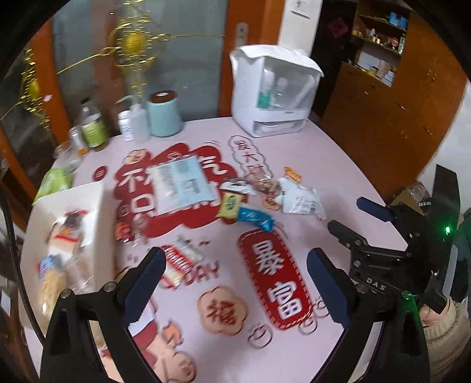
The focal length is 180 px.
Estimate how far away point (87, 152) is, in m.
0.464
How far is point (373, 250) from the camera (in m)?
0.131
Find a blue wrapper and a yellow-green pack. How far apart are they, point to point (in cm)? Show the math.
Blue wrapper: pixel (254, 218), depth ≈ 36.7 cm
Yellow-green pack: pixel (231, 205), depth ≈ 38.4 cm
Offset across the image ≈ 5.4 cm
Depth offset = 38.4 - 36.7 = 1.7 cm
Total distance = √(offset across the image² + depth offset²) = √(5.4² + 1.7²) = 5.7 cm
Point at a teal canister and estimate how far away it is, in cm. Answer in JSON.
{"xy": [165, 115], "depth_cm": 47.8}
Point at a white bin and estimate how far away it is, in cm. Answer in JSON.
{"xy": [100, 224], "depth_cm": 25.7}
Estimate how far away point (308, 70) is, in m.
0.427
